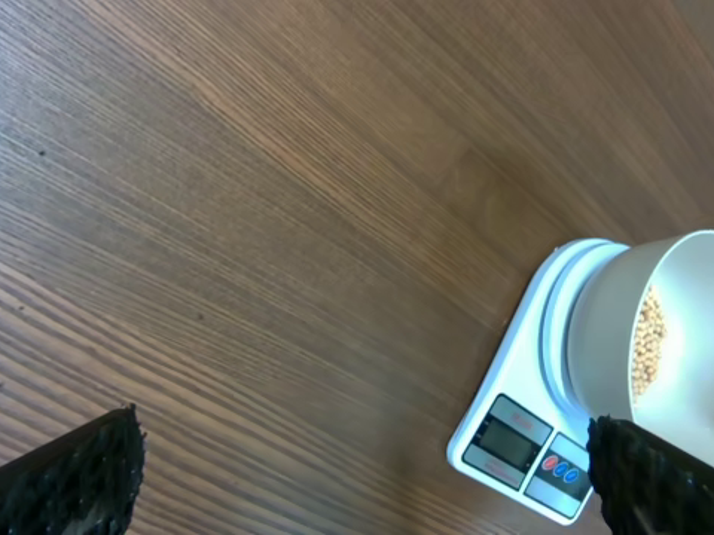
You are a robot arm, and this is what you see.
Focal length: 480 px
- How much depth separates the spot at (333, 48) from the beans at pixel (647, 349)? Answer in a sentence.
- That's about 2.9 inches.
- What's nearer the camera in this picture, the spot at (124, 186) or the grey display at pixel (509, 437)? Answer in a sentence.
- The spot at (124, 186) sits closer.
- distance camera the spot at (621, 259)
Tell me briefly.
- Around 12.9 inches.
